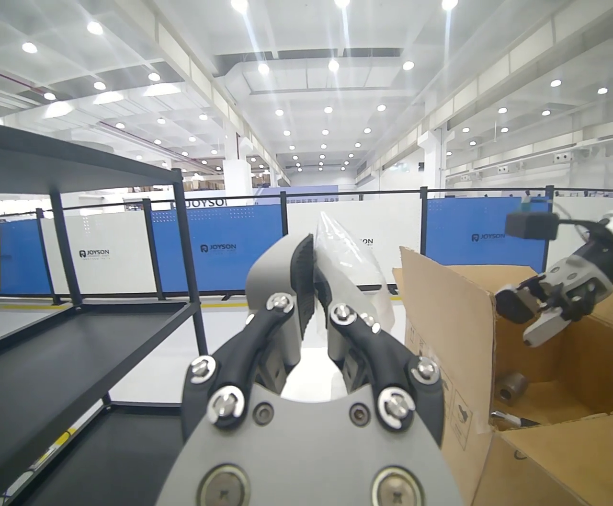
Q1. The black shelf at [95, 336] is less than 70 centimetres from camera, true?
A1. Yes

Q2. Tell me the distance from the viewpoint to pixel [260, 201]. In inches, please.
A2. 101.2

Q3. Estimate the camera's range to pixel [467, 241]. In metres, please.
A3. 2.435

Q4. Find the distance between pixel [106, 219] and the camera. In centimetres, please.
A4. 239.4

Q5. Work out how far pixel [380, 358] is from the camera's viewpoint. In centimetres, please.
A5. 6.8

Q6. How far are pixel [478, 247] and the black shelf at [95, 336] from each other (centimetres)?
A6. 301.6

